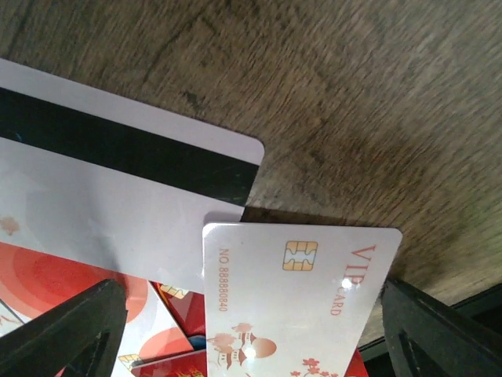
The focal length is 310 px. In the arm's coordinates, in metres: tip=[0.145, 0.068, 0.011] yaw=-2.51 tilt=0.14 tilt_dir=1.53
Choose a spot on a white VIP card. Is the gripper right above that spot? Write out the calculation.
White VIP card: pixel (292, 290)
Where the gripper would land: (254, 297)
Offset right in the image ≈ 0.012 m
Offset up in the image ≈ 0.003 m
Image right, in the arm's axes = (cos(yaw), sin(yaw)) = (cos(-2.51), sin(-2.51)) = (-0.807, -0.590)
Image up, in the arm's axes = (-sin(yaw), cos(yaw)) = (0.590, -0.807)
Move = offset right × image right + offset up × image up = 0.012 × (-0.807, -0.590) + 0.003 × (0.590, -0.807) = (-0.008, -0.010) m
New position = tip + move = (0.145, 0.068) + (-0.008, -0.010) = (0.137, 0.058) m
Length of the move = √((-0.008)² + (-0.010)²) = 0.013 m
Lined up (within 0.02 m)? 0.013 < 0.02, so yes
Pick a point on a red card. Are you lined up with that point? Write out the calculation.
Red card: pixel (190, 364)
Where the gripper would land: (254, 297)
Offset right in the image ≈ -0.024 m
Offset up in the image ≈ -0.039 m
Image right, in the arm's axes = (cos(yaw), sin(yaw)) = (cos(-2.51), sin(-2.51)) = (-0.807, -0.590)
Image up, in the arm's axes = (-sin(yaw), cos(yaw)) = (0.590, -0.807)
Move = offset right × image right + offset up × image up = -0.024 × (-0.807, -0.590) + (-0.039) × (0.590, -0.807) = (-0.004, 0.046) m
New position = tip + move = (0.145, 0.068) + (-0.004, 0.046) = (0.141, 0.114) m
Length of the move = √((-0.004)² + 0.046²) = 0.046 m
Lined up (within 0.02 m)? 0.046 ≥ 0.02, so no
